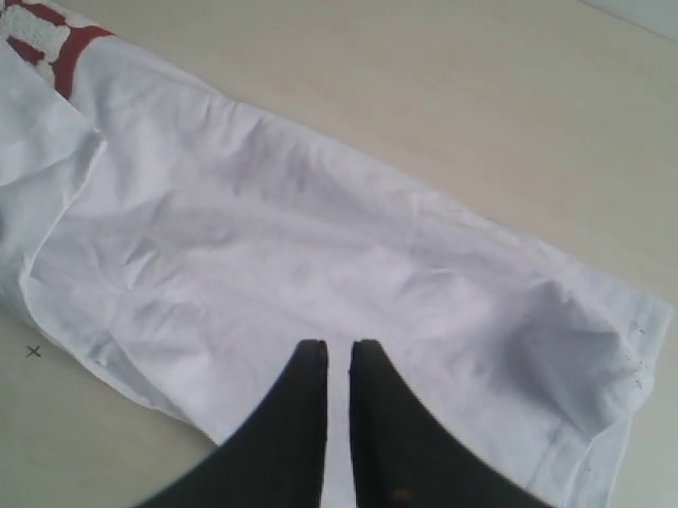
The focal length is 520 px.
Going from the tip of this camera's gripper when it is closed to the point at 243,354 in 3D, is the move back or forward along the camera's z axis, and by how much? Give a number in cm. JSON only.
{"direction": "forward", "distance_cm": 18.4}

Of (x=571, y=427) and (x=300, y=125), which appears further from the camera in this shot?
(x=300, y=125)

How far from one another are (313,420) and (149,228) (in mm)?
282

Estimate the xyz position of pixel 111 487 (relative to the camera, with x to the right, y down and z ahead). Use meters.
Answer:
(-0.134, 0.151, 0.313)

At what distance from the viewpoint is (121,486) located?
0.31 metres

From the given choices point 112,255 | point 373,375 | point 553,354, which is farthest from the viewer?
point 112,255

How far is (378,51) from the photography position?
369 mm

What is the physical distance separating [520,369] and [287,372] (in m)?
0.24

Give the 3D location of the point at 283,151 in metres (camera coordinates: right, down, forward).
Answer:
(-0.036, -0.054, 0.346)

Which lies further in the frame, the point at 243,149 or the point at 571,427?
the point at 243,149

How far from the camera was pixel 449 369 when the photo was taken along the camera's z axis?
31.1cm

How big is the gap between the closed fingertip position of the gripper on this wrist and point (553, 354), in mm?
201

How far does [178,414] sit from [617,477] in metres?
0.27

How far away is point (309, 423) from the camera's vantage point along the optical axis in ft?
0.27

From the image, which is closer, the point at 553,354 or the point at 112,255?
the point at 553,354

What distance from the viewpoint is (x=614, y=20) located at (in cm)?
38.4

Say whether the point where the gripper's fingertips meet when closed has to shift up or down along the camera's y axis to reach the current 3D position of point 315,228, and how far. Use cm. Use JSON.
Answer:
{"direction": "up", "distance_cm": 3.5}

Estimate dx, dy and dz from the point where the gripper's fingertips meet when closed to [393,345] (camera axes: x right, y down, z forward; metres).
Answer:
(0.035, 0.036, 0.195)

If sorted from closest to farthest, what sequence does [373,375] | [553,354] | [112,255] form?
1. [373,375]
2. [553,354]
3. [112,255]

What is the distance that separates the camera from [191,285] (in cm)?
32.2

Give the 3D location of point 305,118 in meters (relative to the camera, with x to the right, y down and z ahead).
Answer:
(-0.022, -0.079, 0.357)

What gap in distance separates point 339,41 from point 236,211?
0.460 feet

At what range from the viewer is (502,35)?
377 millimetres

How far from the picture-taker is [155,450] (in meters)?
0.32

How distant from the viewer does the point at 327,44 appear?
14.45 inches

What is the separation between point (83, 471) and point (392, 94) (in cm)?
30.8
